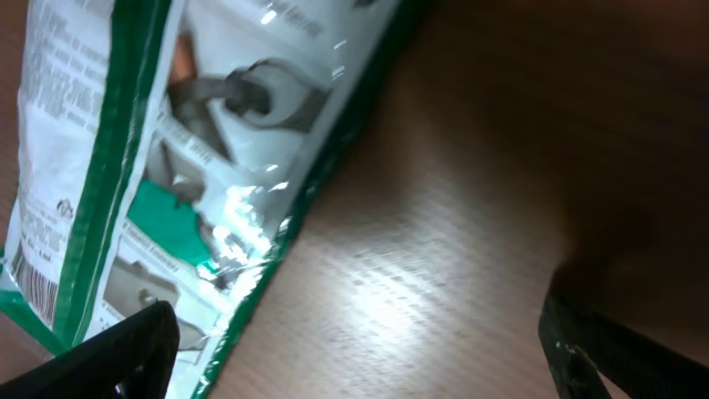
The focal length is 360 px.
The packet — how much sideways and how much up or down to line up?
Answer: Left 50 millimetres; up 52 millimetres.
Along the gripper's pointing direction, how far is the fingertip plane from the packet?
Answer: 46 millimetres.
